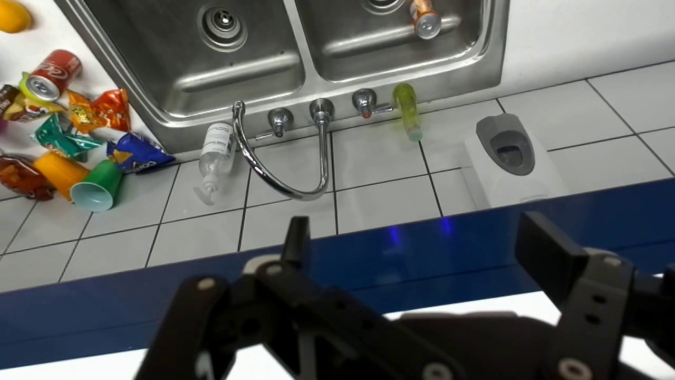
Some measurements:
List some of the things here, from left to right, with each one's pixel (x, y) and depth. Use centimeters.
red soda can: [47, 82]; 72.1 cm
green chip bag: [50, 135]; 87.5 cm
orange cup: [63, 172]; 92.8 cm
green cup: [97, 192]; 91.7 cm
blue chip bag: [133, 152]; 90.2 cm
stainless steel sink: [183, 65]; 94.4 cm
white soap dispenser: [216, 160]; 85.0 cm
chrome faucet: [321, 110]; 89.2 cm
chrome faucet: [365, 100]; 87.8 cm
green bottle: [404, 94]; 86.6 cm
white soap dispenser: [503, 163]; 65.3 cm

